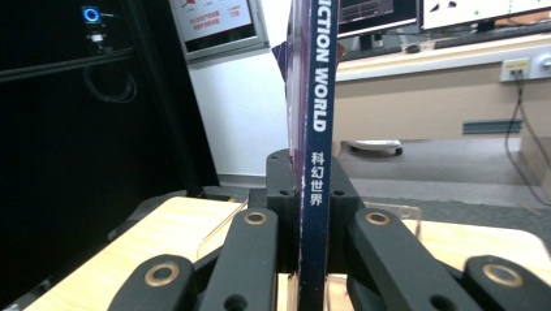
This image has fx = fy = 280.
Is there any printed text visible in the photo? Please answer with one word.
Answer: Yes
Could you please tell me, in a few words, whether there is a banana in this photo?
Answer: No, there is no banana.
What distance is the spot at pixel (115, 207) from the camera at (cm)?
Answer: 158.8 centimetres
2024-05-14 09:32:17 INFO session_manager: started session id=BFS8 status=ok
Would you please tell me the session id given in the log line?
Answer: The session id is BFS8.
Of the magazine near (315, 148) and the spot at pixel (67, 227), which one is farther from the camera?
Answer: the spot at pixel (67, 227)
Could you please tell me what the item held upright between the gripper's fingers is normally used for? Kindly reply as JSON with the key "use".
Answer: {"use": "reading"}
